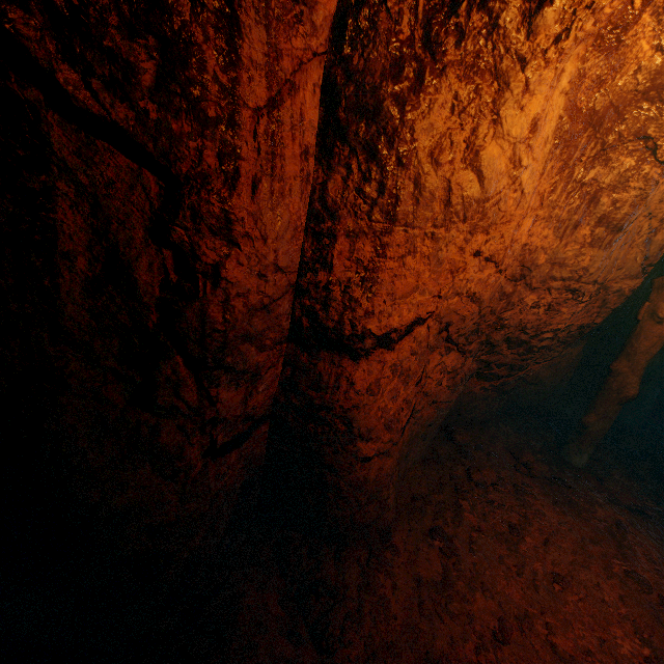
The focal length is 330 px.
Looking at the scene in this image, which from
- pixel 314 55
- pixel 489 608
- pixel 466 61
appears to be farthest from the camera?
pixel 489 608

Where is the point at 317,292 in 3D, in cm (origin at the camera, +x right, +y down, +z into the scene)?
(-10, -28, 229)

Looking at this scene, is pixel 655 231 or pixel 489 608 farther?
pixel 655 231

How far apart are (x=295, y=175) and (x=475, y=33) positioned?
1.43 meters

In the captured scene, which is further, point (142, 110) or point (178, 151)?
point (178, 151)

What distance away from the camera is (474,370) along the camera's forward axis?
445 centimetres

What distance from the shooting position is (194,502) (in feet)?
6.99

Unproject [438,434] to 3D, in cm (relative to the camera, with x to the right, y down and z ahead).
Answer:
(151, 145, 472)

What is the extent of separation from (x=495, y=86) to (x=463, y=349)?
2.46m

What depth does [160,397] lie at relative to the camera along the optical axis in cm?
189

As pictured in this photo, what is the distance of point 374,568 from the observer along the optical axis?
2.74 metres

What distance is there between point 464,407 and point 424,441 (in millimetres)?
1084

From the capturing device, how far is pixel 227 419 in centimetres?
225

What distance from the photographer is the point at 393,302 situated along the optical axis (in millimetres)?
2541

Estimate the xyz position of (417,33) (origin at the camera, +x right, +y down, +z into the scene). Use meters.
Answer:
(0.52, -1.80, 2.00)

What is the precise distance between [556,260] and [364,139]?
9.07ft

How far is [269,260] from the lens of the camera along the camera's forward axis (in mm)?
1979

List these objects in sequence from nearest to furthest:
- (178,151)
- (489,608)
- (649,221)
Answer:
(178,151) < (489,608) < (649,221)

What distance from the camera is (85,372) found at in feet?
5.74

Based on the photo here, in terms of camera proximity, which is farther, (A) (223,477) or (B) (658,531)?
(B) (658,531)

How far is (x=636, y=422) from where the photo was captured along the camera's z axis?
6000 millimetres

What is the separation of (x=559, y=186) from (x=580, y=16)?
4.80ft

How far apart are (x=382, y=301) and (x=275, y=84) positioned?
144 centimetres
